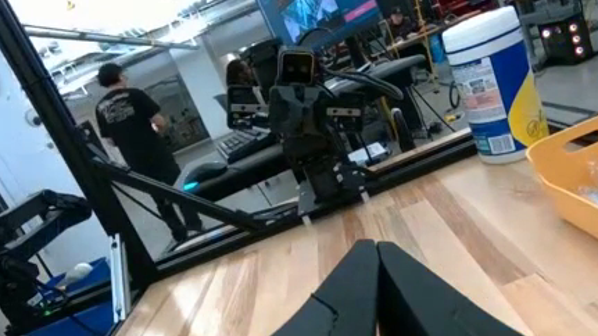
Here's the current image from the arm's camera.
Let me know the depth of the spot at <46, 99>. It's roughly 744 millimeters from the lens.
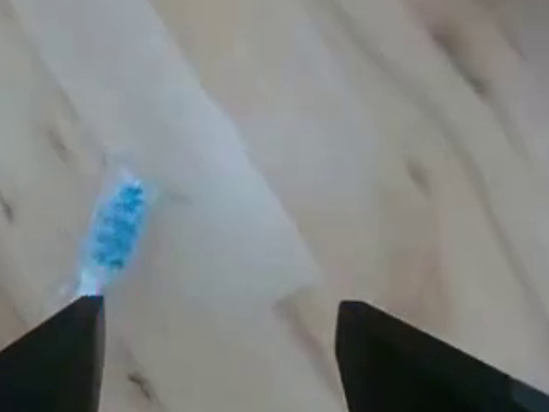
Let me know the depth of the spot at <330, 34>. It's roughly 223 millimeters from the lens.
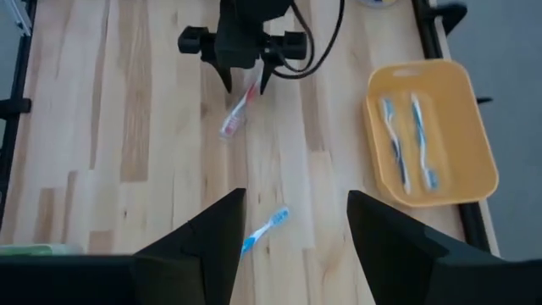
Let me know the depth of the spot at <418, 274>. It's roughly 63 millimeters from the lens.
